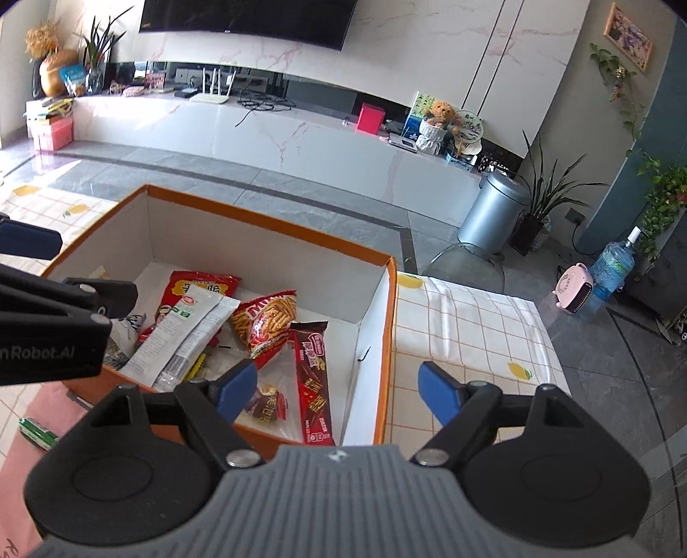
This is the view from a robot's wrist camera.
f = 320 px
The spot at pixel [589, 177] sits 5.1 feet from the camera.
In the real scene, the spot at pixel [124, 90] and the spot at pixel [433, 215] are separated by 6.4 feet, point to point.
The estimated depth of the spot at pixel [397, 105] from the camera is 5.0 feet.
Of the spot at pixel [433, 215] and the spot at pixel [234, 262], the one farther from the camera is the spot at pixel [433, 215].
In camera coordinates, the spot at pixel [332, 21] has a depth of 3.7 feet.
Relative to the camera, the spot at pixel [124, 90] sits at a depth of 4.2 feet.
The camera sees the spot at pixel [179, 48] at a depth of 4.2 feet.
